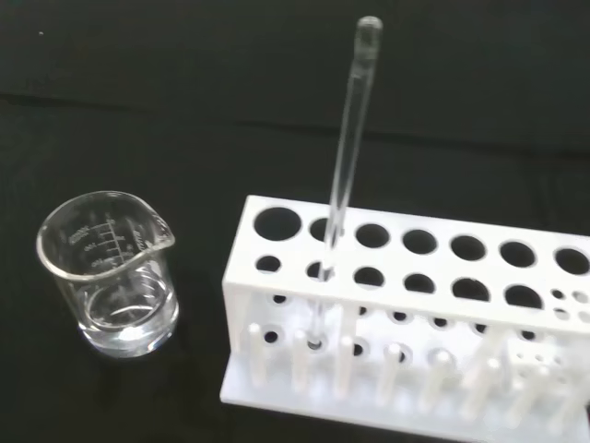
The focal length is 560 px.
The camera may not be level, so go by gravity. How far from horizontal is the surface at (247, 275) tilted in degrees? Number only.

2

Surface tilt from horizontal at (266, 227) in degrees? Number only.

20

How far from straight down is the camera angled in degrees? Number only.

42

